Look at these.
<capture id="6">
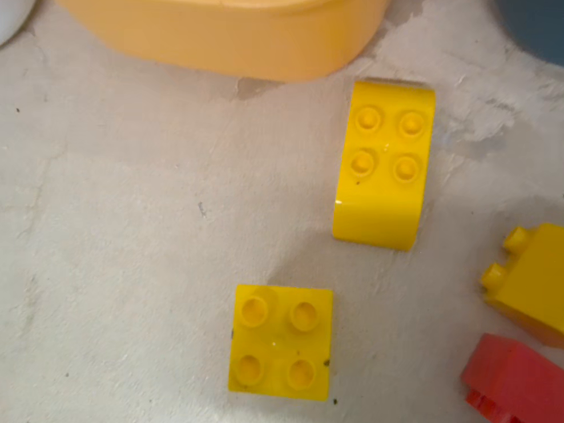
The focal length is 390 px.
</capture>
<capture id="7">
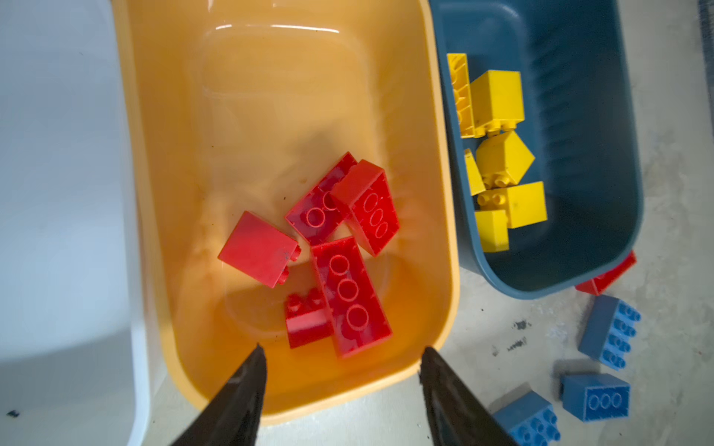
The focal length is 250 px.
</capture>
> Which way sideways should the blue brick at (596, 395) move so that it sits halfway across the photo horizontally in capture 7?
Left.
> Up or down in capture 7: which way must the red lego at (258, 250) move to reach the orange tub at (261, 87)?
Up.
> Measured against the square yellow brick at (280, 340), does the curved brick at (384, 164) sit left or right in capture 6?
Right.
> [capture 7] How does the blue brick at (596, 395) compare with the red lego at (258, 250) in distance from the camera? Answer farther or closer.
Farther.
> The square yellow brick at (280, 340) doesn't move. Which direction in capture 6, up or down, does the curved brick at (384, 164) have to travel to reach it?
Down.
